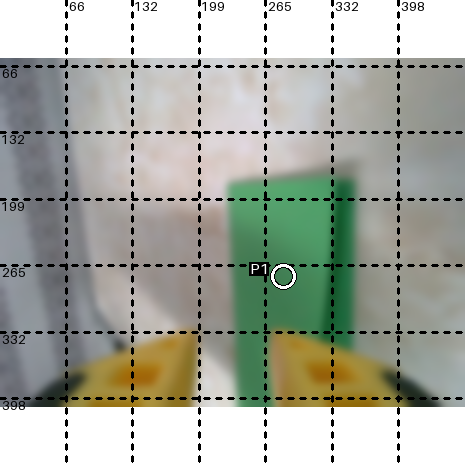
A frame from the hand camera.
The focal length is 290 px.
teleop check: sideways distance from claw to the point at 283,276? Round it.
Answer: From here, 0.03 m to the right.
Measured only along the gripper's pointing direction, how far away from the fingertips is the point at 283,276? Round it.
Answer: The point at 283,276 is 0.08 m ahead.
